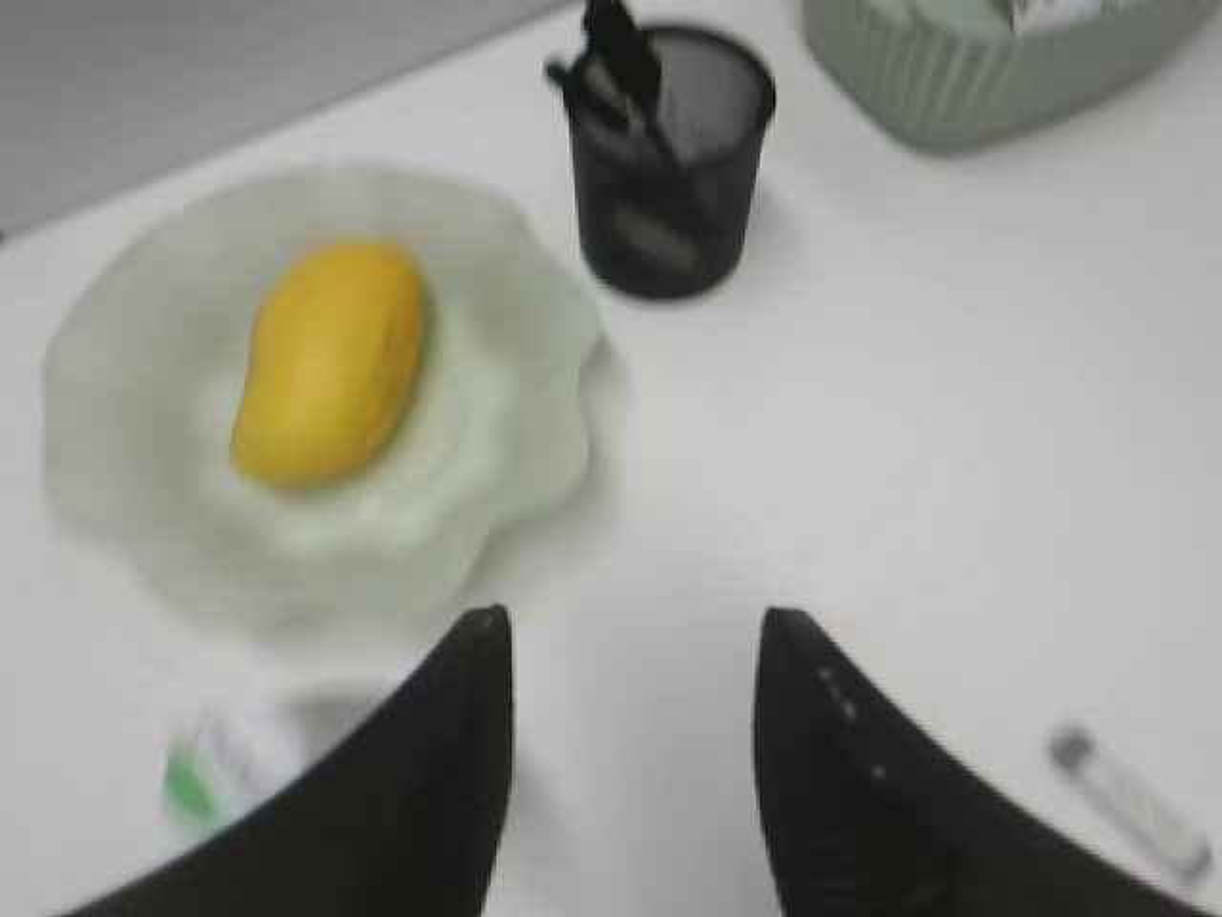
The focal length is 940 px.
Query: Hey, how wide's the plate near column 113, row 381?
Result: 7.8 inches.
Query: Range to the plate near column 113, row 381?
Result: 14.6 inches.
